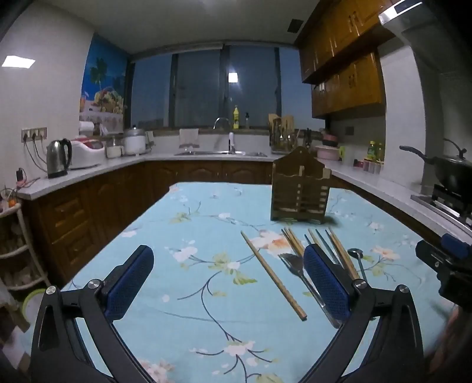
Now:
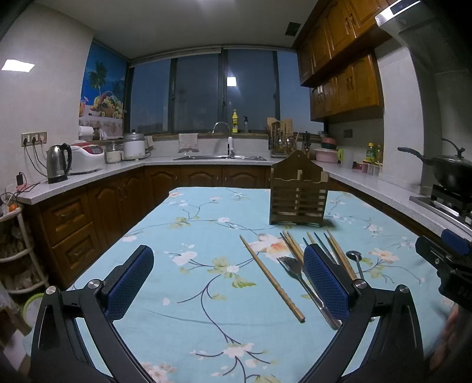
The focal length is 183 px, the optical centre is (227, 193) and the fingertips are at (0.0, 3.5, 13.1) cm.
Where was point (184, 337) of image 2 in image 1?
[184, 334]
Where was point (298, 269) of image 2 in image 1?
[300, 266]
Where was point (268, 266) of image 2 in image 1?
[269, 262]
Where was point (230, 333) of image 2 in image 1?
[230, 331]
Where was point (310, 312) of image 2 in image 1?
[311, 310]
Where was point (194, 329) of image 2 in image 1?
[194, 326]
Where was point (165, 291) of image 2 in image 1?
[165, 288]
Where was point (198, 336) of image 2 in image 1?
[198, 333]
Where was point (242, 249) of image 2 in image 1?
[243, 245]
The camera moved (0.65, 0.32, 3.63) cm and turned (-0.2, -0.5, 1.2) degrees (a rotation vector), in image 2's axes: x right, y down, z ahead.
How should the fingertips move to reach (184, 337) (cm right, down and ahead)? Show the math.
Match in image 1: (184, 334)
Lens distortion: too large to triangulate
Depth ~ 14.5 cm
Right of the camera ~ -4.5 cm
Down from the camera ~ 15.3 cm
From the fingertips = (right, down, depth) - fingertips = (-4.5, 15.3, 14.5) - (0.0, 3.5, 13.1) = (-4.5, 11.8, 1.4) cm
Between the fingers? no
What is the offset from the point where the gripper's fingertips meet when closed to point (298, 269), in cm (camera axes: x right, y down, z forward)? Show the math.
Match in image 1: (300, 266)
Lens distortion: too large to triangulate
Depth ~ 25.7 cm
Right of the camera ~ 11.4 cm
Down from the camera ~ 12.2 cm
From the fingertips = (right, down, depth) - fingertips = (11.4, 12.2, 25.7) - (0.0, 3.5, 13.1) = (11.4, 8.7, 12.6) cm
Between the fingers? no
